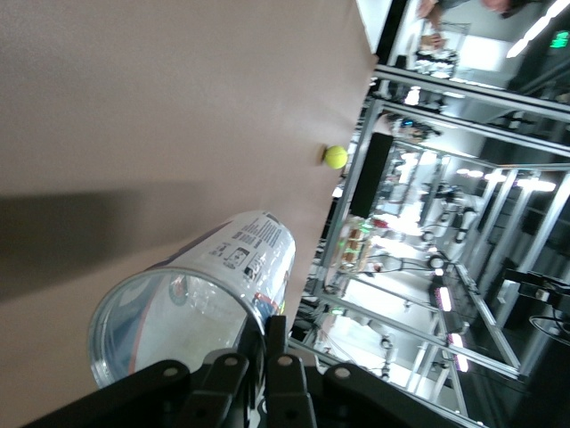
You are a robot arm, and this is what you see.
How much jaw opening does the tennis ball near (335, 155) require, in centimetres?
6.6 centimetres
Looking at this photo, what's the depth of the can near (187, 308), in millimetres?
The depth is 208 millimetres.
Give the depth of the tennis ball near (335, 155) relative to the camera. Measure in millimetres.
It's roughly 1002 millimetres from the lens.
